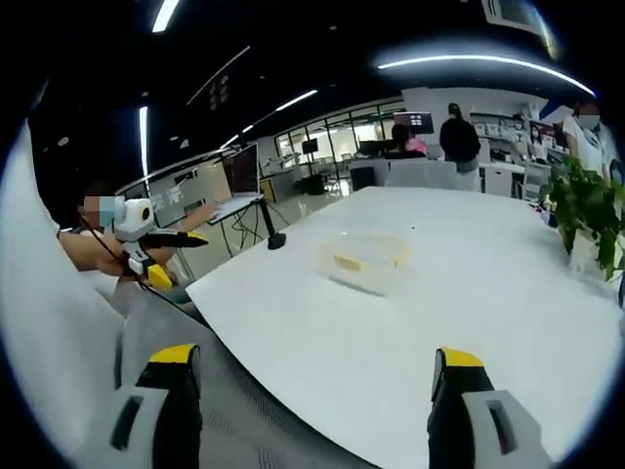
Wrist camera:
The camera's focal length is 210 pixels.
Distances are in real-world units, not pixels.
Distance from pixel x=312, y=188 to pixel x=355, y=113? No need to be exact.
approximately 258 cm
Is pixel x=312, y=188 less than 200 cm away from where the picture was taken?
no
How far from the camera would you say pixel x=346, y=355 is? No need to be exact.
approximately 28 cm
